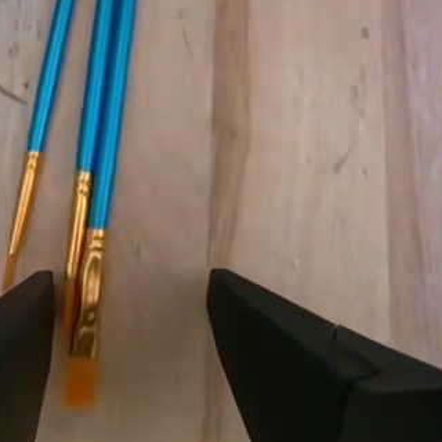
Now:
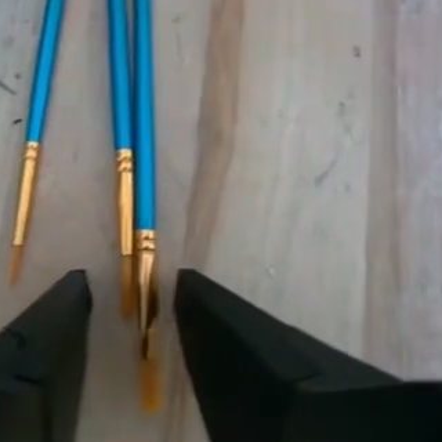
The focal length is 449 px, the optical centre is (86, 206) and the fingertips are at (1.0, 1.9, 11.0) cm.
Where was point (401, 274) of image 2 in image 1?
[423, 255]
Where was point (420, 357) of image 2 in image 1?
out of view
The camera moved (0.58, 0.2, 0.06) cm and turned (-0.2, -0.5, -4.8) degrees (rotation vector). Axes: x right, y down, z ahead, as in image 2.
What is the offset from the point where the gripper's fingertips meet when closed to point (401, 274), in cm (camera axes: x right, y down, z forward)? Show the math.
Match in image 1: (423, 255)
Lens distortion: small
With the camera's turn undone = (423, 255) rotated by (0.2, 0.5, 4.8) degrees = (424, 282)
Parallax in x = 424 - 401 = 23 px
Pixels from centre = 424 - 86 = 338 px
Depth = (focal length * move right - pixels from centre * move ahead) / parallax = (449 * 0.58 - 338 * 0.06) / 23 = (260.42 - 20.28) / 23 = 240.14 / 23 = 10.4 cm
Right of the camera = (x - centre x) * depth / focal length = (401 - 86) * 10.4 / 449 = 7.3 cm
Down from the camera = (y - centre y) * depth / focal length = (274 - 206) * 10.4 / 449 = 1.6 cm
From the fingertips = (right, down, depth) - fingertips = (7.3, 1.6, 10.4) - (1.0, 1.9, 11.0) = (6.3, -0.3, -0.6) cm
Between the fingers? no
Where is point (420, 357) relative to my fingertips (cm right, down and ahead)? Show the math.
Match in image 1: out of view, so can't triangulate
Depth: about 10.5 cm
Right of the camera = (x - centre x) * depth / focal length = (420 - 86) * 10.5 / 449 = 7.8 cm
Down from the camera = (y - centre y) * depth / focal length = (357 - 206) * 10.5 / 449 = 3.5 cm
From the fingertips = (right, down, depth) - fingertips = (7.8, 3.5, 10.5) - (1.0, 1.9, 11.0) = (6.8, 1.6, -0.5) cm
Between the fingers? no
